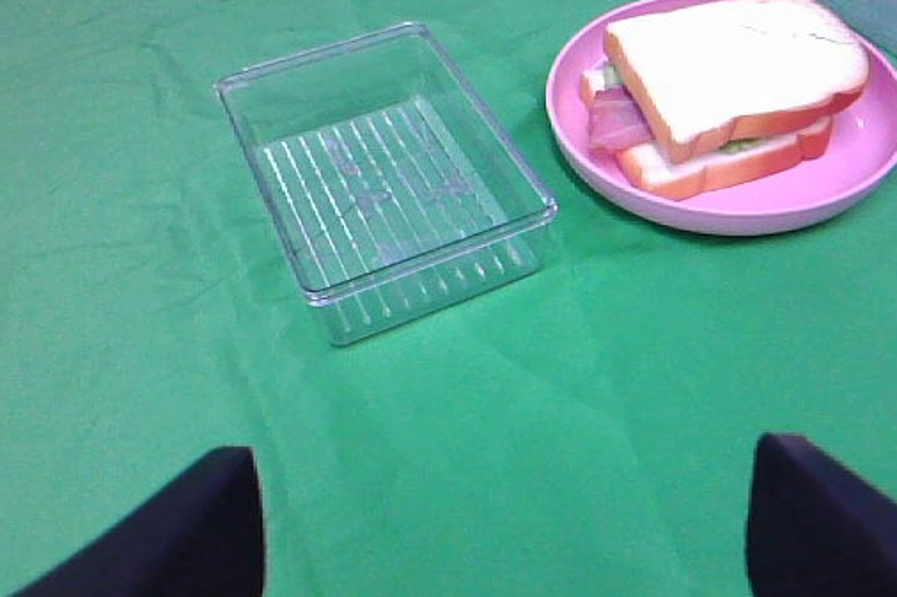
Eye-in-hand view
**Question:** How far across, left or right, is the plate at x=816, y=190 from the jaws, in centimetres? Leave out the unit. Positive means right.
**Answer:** +19

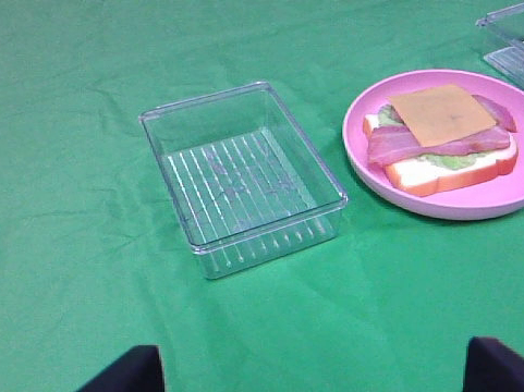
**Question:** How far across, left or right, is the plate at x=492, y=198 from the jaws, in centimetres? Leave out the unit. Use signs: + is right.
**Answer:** +17

